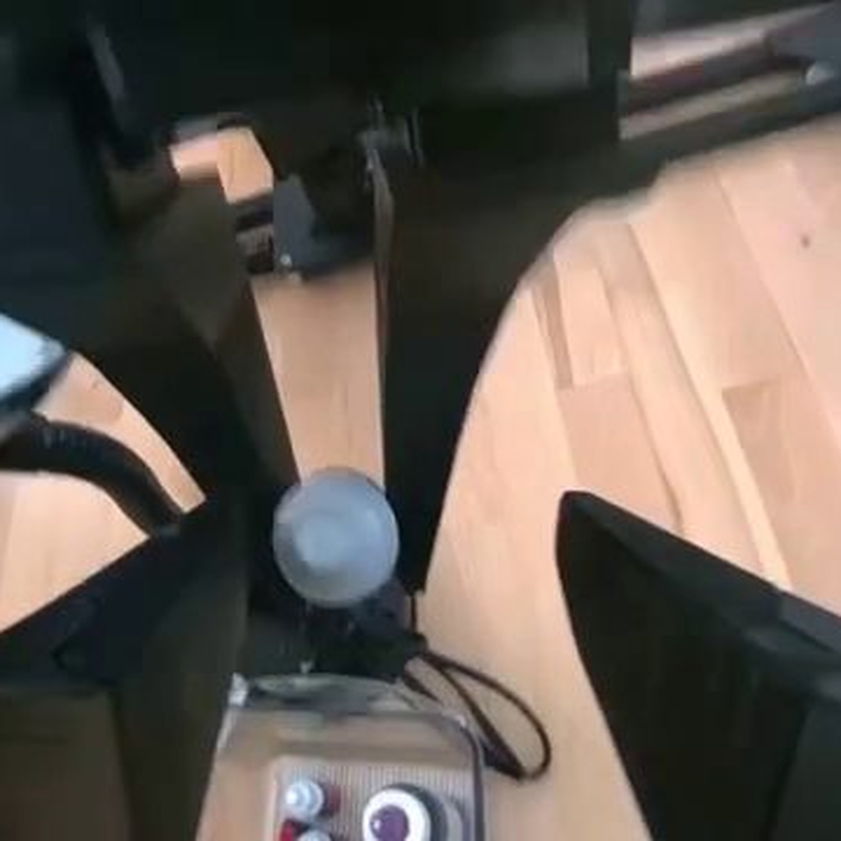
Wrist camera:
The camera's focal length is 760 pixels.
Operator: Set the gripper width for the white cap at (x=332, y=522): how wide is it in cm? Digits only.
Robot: 1.7
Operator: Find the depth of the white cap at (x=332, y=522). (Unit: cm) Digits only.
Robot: 10.1
